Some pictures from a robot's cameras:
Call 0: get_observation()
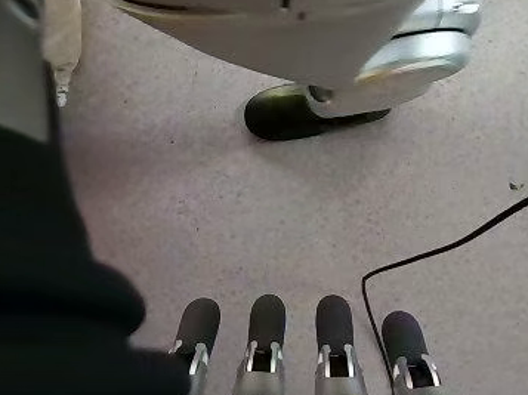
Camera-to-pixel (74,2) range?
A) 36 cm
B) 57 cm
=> B
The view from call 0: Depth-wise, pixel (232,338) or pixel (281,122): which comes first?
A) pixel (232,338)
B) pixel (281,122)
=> B
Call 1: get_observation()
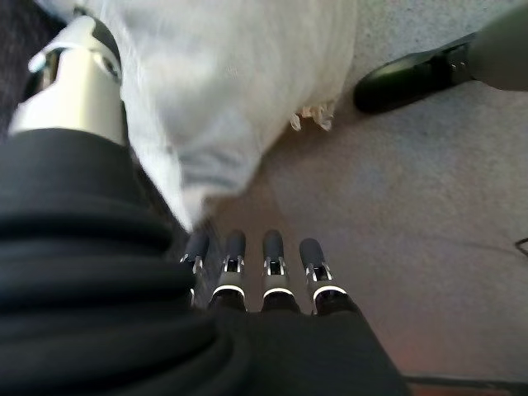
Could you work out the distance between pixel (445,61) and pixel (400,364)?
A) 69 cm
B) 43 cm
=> A
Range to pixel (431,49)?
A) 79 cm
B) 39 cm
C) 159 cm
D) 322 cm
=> B
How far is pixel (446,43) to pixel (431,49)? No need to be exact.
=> 2 cm
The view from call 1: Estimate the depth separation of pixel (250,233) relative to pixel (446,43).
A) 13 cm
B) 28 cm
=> B
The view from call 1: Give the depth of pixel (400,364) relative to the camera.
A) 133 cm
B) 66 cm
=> B
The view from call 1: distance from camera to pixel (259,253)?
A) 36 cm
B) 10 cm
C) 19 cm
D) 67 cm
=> D
